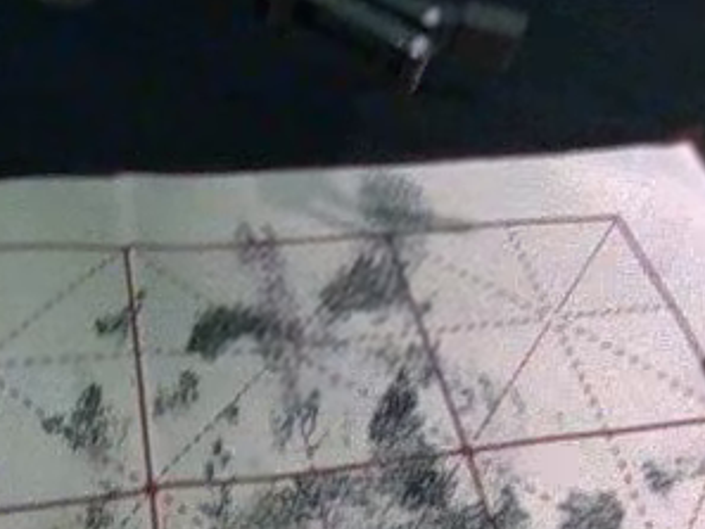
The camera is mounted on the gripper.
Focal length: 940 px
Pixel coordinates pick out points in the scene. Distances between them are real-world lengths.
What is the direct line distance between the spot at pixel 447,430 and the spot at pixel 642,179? 0.164 metres
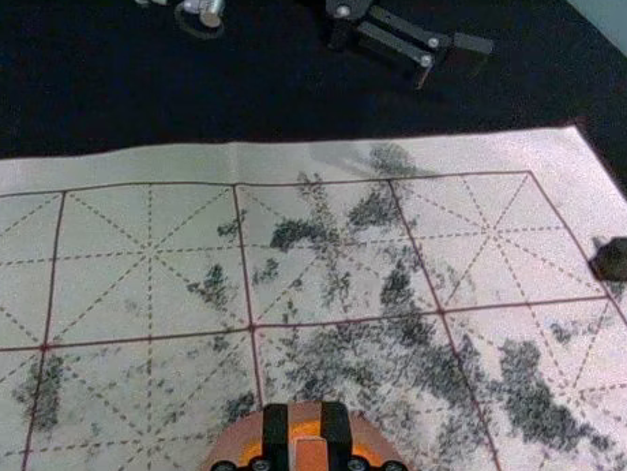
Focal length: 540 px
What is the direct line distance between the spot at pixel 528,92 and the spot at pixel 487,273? 0.190 metres
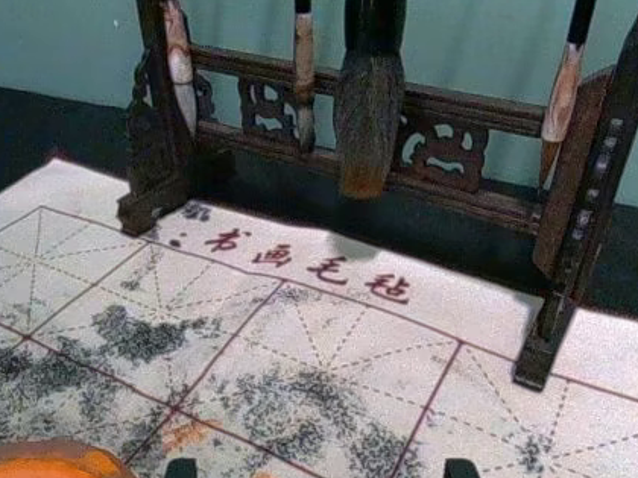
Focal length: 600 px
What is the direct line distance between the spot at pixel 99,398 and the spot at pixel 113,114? 0.333 metres
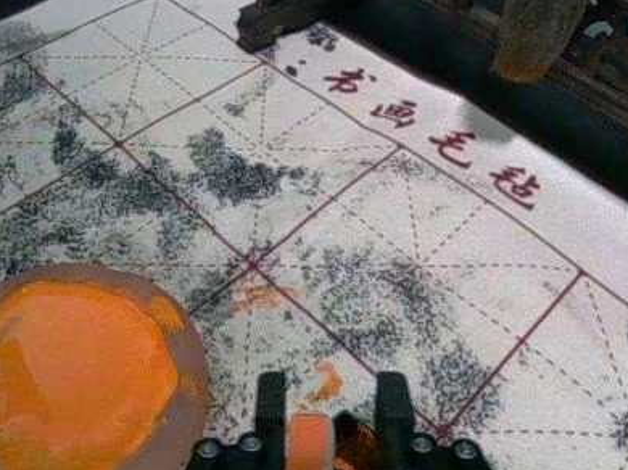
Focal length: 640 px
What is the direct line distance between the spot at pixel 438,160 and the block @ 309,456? 0.189 metres
